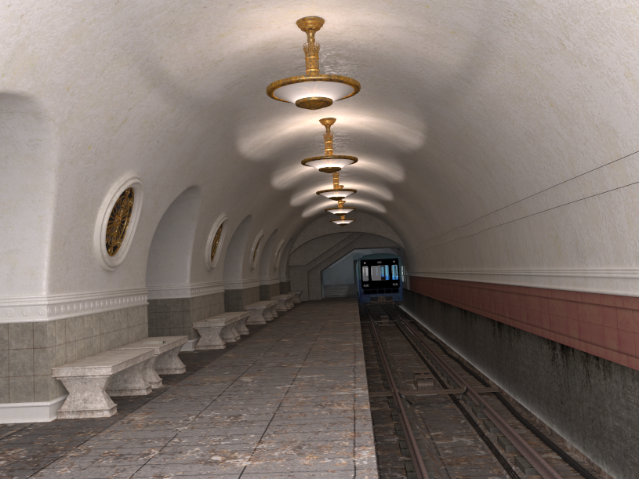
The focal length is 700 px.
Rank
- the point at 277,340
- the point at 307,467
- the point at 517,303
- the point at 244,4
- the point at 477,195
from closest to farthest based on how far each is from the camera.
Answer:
the point at 307,467
the point at 244,4
the point at 517,303
the point at 477,195
the point at 277,340

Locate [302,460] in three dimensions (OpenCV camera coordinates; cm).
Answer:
(-12, 157, 497)

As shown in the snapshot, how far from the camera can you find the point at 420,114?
10518 millimetres

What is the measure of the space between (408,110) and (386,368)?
6.58m

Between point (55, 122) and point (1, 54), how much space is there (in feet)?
4.19

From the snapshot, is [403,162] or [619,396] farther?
[403,162]

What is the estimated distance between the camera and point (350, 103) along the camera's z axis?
36.2 feet

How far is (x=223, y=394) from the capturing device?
25.9 ft

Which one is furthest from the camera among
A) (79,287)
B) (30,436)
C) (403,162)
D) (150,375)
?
(403,162)

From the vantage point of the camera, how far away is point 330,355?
11.1m

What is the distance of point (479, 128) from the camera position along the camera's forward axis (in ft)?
30.3

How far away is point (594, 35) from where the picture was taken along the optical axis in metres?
5.16

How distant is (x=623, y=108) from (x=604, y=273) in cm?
207

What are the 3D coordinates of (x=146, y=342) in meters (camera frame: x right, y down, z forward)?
(-2.25, 1.34, 9.09)

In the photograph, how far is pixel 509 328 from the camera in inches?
476

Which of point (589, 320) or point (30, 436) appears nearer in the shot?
point (30, 436)

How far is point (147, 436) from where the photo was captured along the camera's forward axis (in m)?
5.99

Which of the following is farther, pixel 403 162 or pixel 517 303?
pixel 403 162

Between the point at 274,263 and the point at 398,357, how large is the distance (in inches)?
316

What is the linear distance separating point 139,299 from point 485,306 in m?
6.96

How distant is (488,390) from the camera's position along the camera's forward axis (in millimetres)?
12566

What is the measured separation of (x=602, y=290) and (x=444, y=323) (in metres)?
14.0

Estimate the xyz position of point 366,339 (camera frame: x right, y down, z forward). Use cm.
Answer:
(159, 338, 2352)
